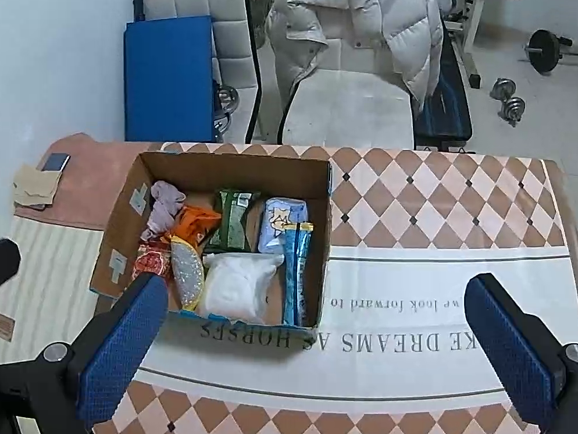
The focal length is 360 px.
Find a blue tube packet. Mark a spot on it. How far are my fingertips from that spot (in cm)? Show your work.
Where the fingertips would meet: at (318, 270), depth: about 12.9 cm
Blue tube packet: at (296, 235), depth: about 52.0 cm
Ahead = object depth - fingertip depth = 52.0 - 12.9 = 39.1 cm
Right of the fingertips: about -3.0 cm
Down from the fingertips: about 5.6 cm
Distance = sqrt(ahead^2 + right^2 + down^2) = sqrt(39.1^2 + (-3.0)^2 + 5.6^2) = 39.6 cm
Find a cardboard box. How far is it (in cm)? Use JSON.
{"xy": [199, 174], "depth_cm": 58.3}
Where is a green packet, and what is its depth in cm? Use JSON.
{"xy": [235, 203], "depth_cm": 55.5}
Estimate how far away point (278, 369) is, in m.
0.457
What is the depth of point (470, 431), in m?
0.384
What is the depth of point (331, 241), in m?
0.575
